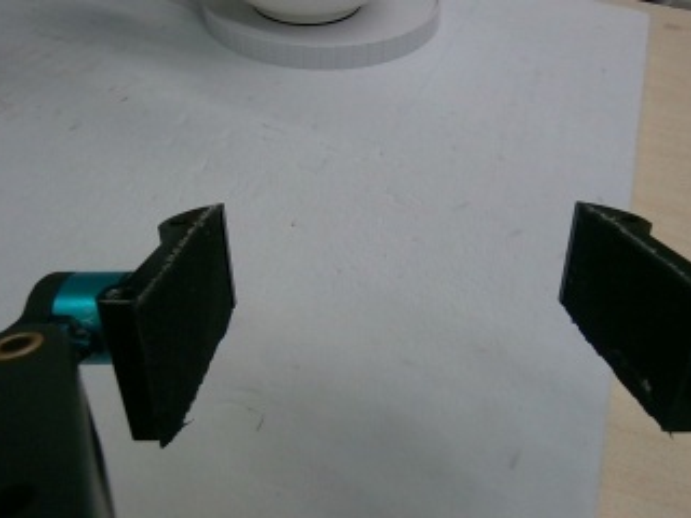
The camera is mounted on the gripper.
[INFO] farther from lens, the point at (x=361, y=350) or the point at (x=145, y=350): the point at (x=361, y=350)
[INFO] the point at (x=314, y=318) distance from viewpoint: 18 cm
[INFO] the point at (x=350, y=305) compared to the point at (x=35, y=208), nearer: the point at (x=350, y=305)
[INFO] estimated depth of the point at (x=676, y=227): 23 cm
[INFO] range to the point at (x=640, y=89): 28 cm
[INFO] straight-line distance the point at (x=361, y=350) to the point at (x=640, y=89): 25 cm
